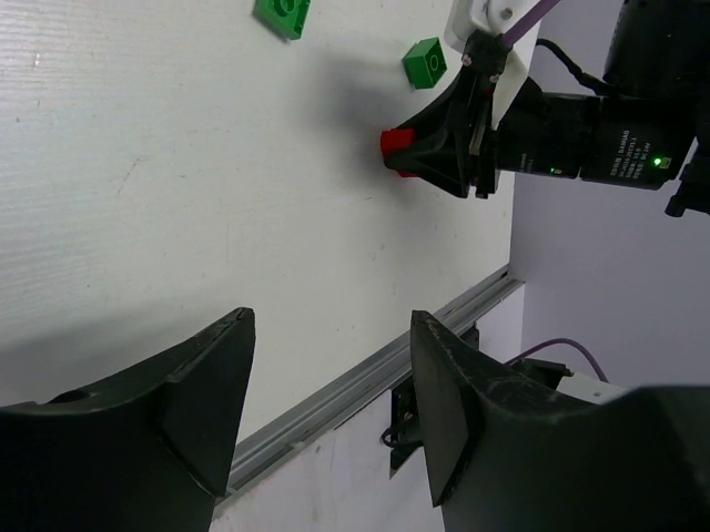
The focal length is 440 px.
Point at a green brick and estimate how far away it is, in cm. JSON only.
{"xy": [425, 63], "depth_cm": 38.2}
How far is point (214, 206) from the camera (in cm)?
27.3
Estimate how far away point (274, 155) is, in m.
0.301
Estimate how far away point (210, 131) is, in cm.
26.2
